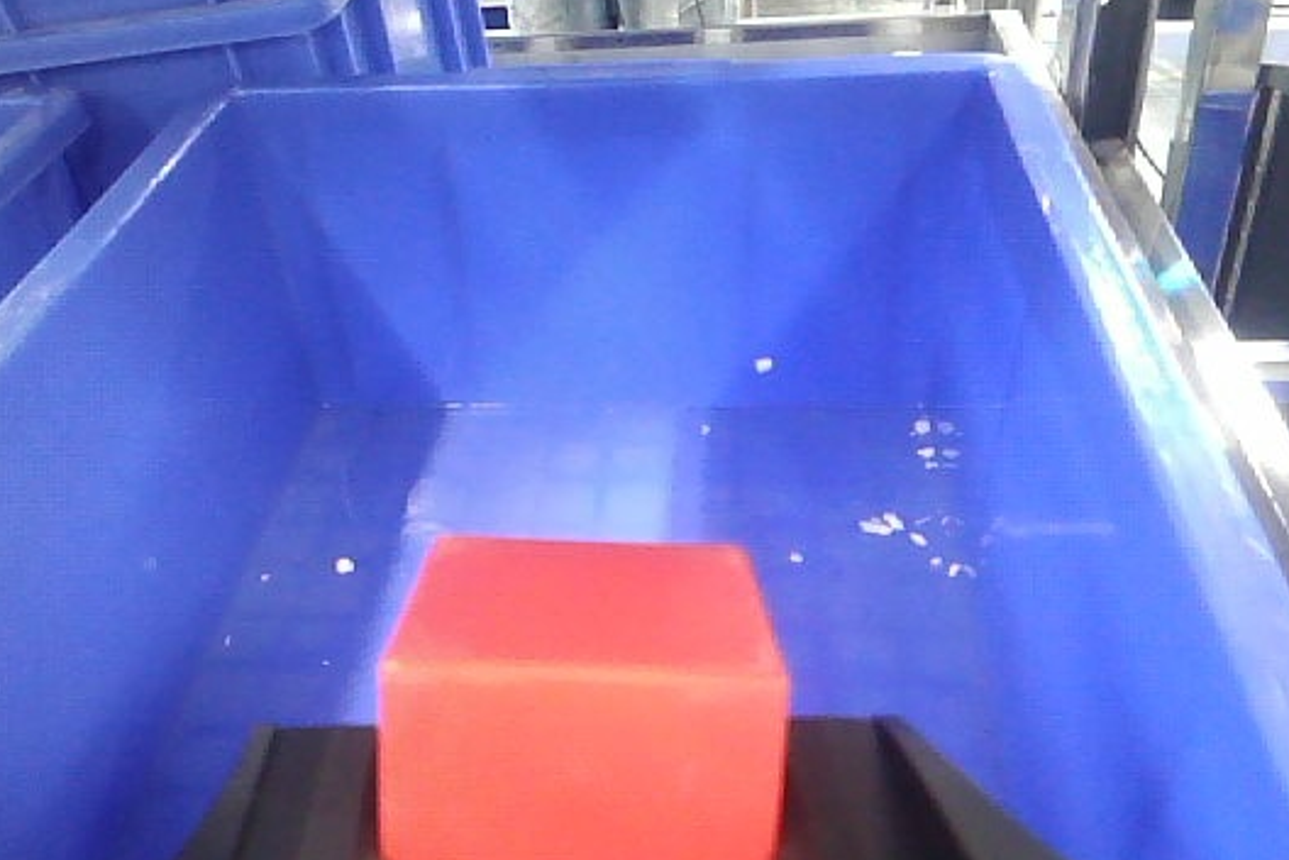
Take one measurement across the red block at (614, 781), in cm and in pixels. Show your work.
Actual size: about 3.5 cm
Endpoints: (378, 774), (781, 786)
Apparent size = sqrt((781 - 378)^2 + (786 - 774)^2) = 403 px
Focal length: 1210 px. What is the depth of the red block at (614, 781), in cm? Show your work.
Distance from the camera = focal length * actual size / apparent size = 1210 * 3.5 / 403 = 10.5 cm
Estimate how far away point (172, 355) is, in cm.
46.3
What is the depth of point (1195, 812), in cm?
25.5
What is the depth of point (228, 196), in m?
0.516
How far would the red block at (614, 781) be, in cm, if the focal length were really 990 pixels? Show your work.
Distance from the camera = focal length * actual size / apparent size = 990 * 3.5 / 403 = 8.6 cm
